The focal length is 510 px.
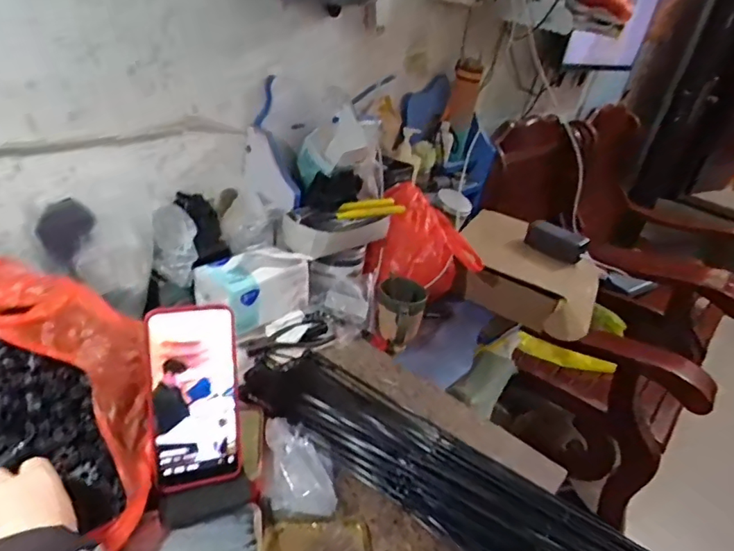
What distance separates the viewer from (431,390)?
0.724 metres

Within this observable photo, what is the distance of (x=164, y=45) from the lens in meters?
0.713

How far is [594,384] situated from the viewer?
168.7 centimetres

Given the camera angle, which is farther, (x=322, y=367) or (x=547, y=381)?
(x=547, y=381)

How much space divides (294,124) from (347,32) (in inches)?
7.73

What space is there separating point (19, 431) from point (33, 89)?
0.410m

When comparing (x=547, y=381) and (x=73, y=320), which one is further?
(x=547, y=381)

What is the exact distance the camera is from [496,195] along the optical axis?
57.96 inches

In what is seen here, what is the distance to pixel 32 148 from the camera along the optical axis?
0.644m

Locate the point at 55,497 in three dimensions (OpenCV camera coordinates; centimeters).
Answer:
(-22.0, 15.6, 36.2)

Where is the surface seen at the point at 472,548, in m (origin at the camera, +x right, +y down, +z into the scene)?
(0.106, 0.274, 0.516)

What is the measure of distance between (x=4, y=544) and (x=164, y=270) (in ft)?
1.474

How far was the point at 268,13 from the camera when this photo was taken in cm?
84.3

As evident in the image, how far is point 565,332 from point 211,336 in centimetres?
75.6

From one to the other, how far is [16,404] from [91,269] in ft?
0.700

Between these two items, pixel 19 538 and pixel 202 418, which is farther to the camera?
pixel 202 418

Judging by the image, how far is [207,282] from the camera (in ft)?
2.375

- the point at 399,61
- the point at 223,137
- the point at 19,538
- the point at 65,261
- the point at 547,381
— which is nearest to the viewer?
the point at 19,538

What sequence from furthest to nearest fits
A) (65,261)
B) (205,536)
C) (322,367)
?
(322,367) → (65,261) → (205,536)

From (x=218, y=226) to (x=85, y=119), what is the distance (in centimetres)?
22.8

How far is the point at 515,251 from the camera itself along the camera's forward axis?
49.27 inches

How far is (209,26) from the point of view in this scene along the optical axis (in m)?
0.779

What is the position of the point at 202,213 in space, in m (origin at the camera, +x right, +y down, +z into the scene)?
(-0.249, -0.094, 0.776)
